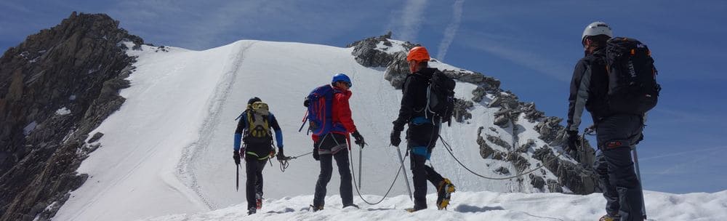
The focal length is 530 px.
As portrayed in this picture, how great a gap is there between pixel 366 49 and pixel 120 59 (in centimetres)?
2365

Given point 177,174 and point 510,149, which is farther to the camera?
point 510,149

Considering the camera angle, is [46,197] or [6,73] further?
[6,73]

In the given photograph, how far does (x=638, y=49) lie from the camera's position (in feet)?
15.6

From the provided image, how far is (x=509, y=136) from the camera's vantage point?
33.1 metres

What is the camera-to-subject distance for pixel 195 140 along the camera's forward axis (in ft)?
75.6

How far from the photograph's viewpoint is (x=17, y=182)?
31.0m

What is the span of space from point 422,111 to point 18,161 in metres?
39.3

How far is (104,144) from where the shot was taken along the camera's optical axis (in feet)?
92.9

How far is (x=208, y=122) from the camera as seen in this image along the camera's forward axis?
26.3 m

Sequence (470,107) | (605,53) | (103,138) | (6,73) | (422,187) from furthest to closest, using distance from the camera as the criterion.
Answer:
(6,73)
(470,107)
(103,138)
(422,187)
(605,53)

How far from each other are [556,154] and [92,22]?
47849mm

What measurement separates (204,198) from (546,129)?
2385 cm

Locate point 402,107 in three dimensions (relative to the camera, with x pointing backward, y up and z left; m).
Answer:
(-6.38, 0.04, -0.47)

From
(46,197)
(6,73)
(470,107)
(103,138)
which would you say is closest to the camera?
(46,197)

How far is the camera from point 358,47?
52.3 metres

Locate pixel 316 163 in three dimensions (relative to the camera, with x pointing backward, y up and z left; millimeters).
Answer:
(-23547, -2338, 2080)

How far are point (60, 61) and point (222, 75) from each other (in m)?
22.2

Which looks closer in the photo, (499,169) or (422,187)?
(422,187)

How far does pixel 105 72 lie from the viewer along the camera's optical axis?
48.8 meters

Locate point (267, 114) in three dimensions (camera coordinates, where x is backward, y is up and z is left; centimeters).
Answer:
(-908, -7, 163)

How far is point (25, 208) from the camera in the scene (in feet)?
78.7

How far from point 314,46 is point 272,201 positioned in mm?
43749
